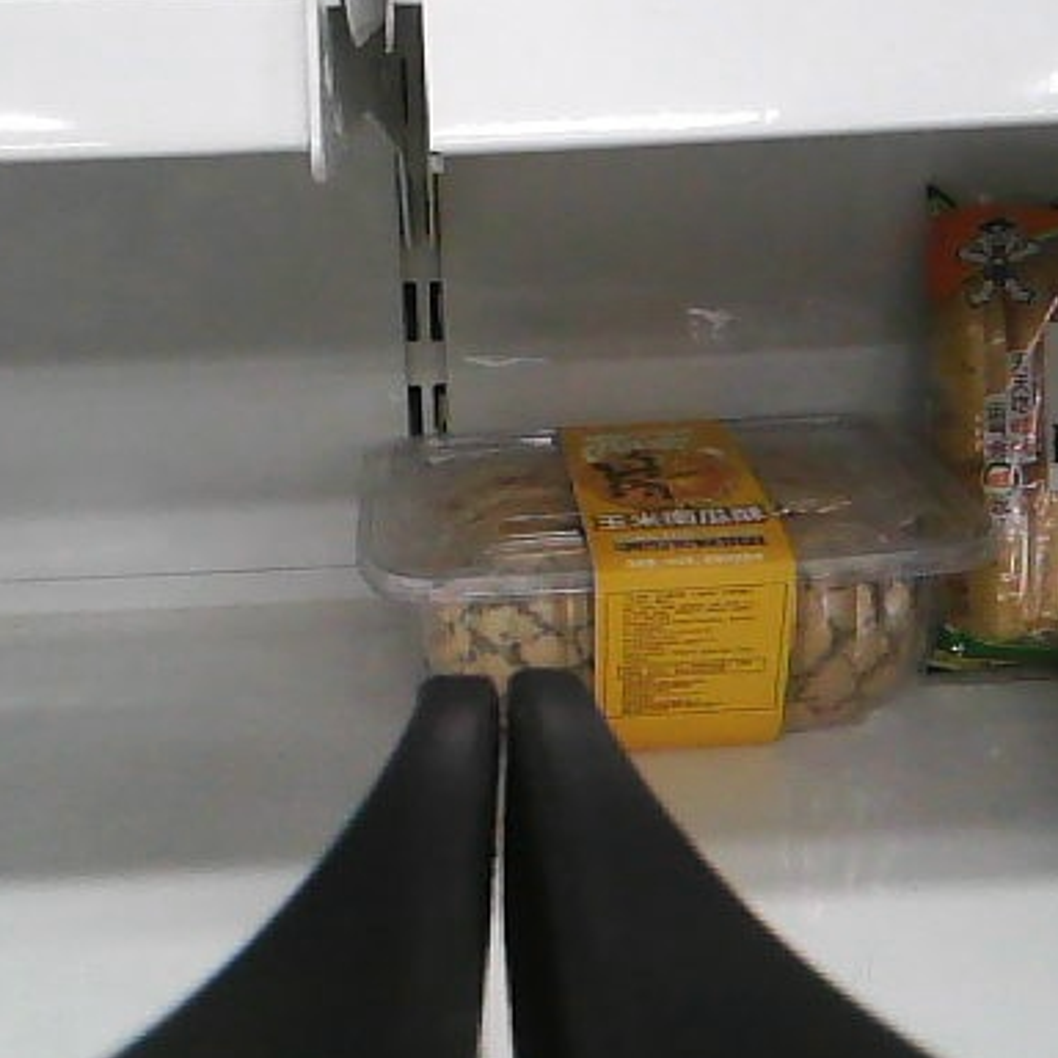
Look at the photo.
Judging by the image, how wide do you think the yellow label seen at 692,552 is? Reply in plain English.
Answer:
Just about 71 mm.
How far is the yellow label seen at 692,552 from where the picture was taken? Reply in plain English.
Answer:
It's 491 mm away.
